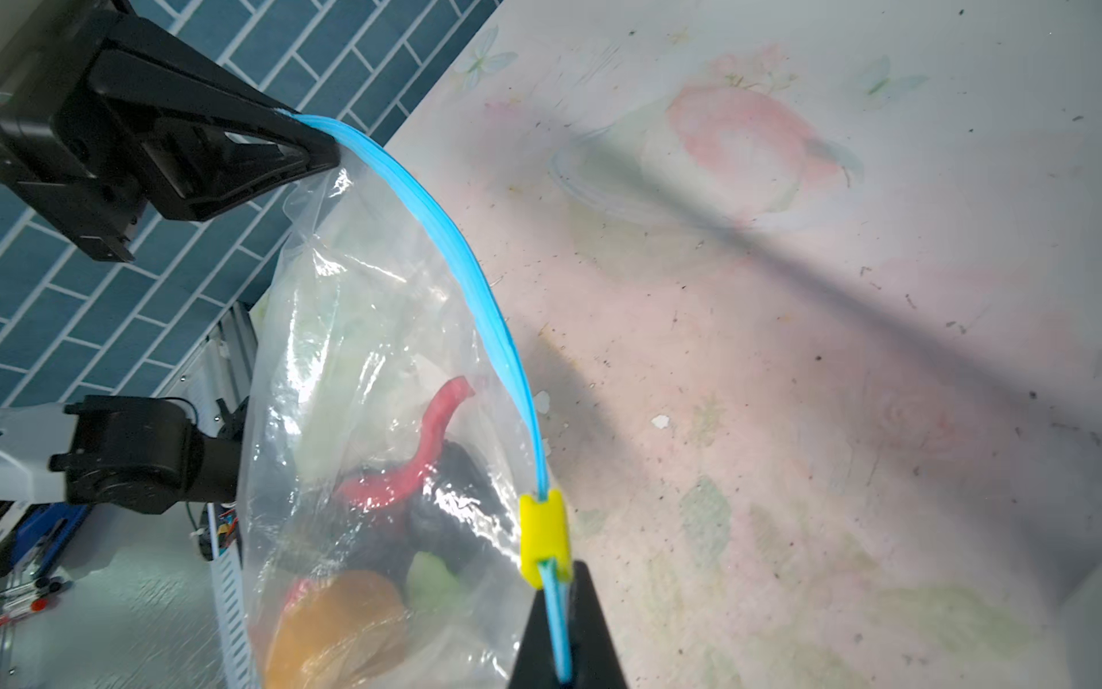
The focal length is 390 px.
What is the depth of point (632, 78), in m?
0.401
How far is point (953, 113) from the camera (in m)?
0.262
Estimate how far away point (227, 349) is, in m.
0.574
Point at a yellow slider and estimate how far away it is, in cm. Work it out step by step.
Location: (541, 537)
Edge pixels: (520, 539), (568, 538)
Span in pixels = sqrt((568 - 520)^2 + (539 - 538)^2) = 48 px
Real span ≈ 1.1 cm
Depth = focal length * real span / span in pixels = 390 * 1.1 / 48 = 8.9 cm
